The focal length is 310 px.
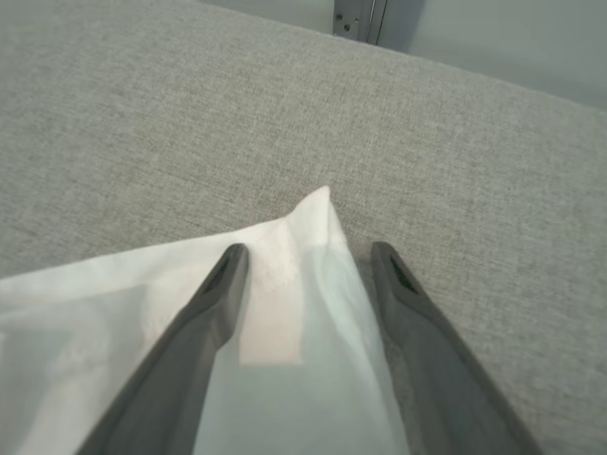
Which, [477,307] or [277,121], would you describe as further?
[277,121]

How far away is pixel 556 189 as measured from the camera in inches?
4.79

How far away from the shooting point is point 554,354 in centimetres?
10.4

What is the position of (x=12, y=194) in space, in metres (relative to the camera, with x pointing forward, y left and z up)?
(0.113, 0.111, 0.012)

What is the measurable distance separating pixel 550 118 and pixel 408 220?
83mm

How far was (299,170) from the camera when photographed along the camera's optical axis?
0.398ft

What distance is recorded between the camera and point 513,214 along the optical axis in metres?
0.117

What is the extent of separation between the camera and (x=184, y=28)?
5.89 inches

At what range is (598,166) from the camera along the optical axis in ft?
0.418

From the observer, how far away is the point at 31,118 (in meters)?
0.126

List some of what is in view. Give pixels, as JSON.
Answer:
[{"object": "white sleeve", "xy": [81, 303]}]

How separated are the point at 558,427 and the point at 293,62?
0.566 feet

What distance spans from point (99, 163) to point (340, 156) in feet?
0.310

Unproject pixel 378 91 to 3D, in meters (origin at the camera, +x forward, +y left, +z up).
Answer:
(0.137, -0.033, 0.059)

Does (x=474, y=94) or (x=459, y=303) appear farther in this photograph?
(x=474, y=94)

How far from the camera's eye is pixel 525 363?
0.103 metres

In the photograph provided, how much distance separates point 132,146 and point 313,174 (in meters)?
0.073
